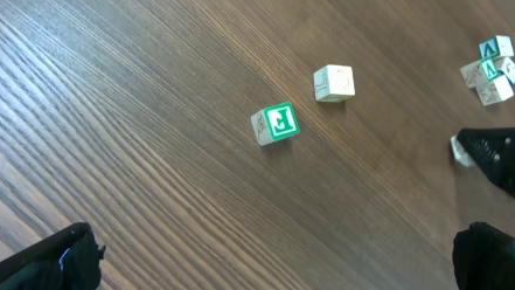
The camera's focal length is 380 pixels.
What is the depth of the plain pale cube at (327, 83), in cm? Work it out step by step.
Actual span ≈ 4.0 cm
Edge pixels: (313, 83), (353, 83)
Span in pixels = 353 − 313 = 40 px
Distance = focal length × actual span ÷ span in pixels = 380 × 4.0 ÷ 40 = 38.0 cm
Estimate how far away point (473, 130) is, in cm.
43.2
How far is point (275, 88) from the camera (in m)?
0.374
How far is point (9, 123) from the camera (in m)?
0.272
